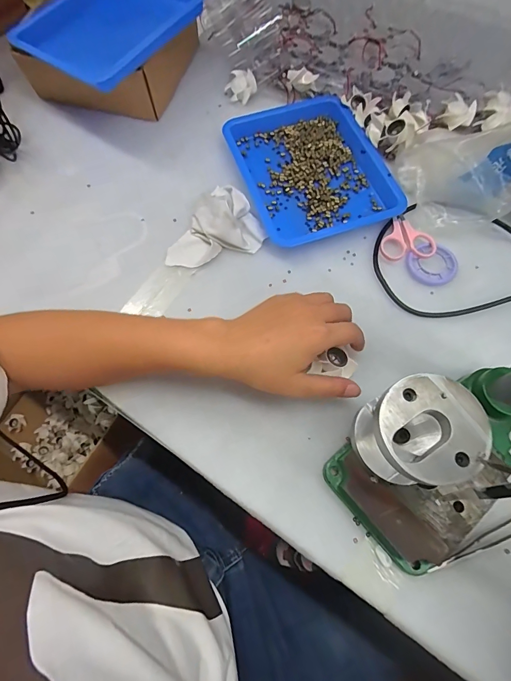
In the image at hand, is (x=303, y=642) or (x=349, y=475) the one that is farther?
(x=303, y=642)

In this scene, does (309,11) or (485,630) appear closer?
(485,630)

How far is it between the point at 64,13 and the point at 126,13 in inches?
3.15

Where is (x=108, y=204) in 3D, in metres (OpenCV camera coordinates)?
(-0.190, -0.175, 0.459)

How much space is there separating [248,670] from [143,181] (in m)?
0.618

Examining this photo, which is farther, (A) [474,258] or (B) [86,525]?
(A) [474,258]

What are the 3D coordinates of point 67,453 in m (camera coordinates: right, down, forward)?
(-0.446, 0.267, 0.843)

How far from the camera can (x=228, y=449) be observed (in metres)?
0.348

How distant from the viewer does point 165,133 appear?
501mm

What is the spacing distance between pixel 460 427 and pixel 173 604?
0.995 feet

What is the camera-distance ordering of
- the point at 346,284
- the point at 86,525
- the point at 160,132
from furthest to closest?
the point at 160,132, the point at 346,284, the point at 86,525

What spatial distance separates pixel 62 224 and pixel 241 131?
266 millimetres

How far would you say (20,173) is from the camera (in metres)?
0.487

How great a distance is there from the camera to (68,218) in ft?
1.474

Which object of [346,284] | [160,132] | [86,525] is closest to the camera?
[86,525]

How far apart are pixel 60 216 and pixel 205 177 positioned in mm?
190

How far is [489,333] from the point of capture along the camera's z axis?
40.4 cm

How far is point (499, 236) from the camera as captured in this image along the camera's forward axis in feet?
1.380

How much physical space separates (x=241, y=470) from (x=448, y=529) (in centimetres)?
18.3

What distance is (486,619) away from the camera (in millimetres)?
302

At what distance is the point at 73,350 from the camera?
315mm

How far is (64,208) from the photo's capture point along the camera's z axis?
1.496ft

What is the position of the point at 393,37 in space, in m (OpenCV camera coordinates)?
(0.202, -0.445, 0.523)
